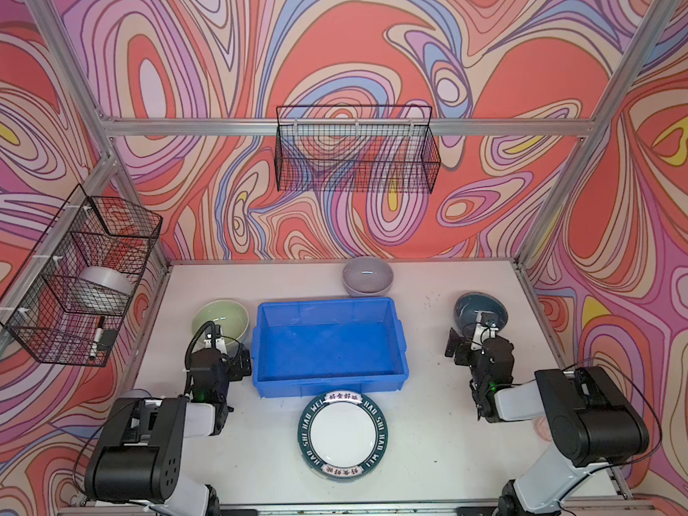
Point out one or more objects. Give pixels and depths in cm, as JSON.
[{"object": "grey purple bowl", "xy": [369, 276], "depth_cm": 115.8}]
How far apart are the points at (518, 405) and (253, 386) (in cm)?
54.4
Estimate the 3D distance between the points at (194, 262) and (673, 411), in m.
1.292
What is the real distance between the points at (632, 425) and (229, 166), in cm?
100.5
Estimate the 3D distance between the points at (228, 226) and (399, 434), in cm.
78.5
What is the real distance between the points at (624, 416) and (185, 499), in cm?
63.2
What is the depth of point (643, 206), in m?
0.799
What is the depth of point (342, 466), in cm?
79.6
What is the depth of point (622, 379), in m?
0.858
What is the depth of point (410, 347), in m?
1.033
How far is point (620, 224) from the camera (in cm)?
86.5
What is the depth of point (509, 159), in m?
1.028
